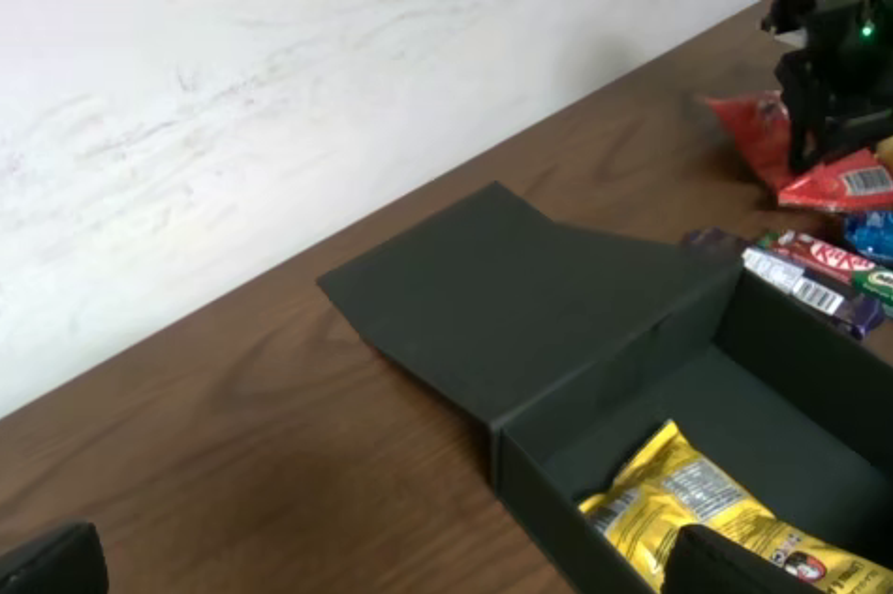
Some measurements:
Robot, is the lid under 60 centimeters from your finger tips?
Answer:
yes
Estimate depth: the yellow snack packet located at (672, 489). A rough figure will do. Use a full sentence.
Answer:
The distance from the camera to the yellow snack packet located at (672, 489) is 35 centimeters.
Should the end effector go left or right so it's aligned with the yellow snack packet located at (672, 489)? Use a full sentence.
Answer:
With respect to the fingers, the yellow snack packet located at (672, 489) is located on the right.
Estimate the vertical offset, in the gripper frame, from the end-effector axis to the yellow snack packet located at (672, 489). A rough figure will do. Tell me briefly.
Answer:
Shift 16 centimeters down.
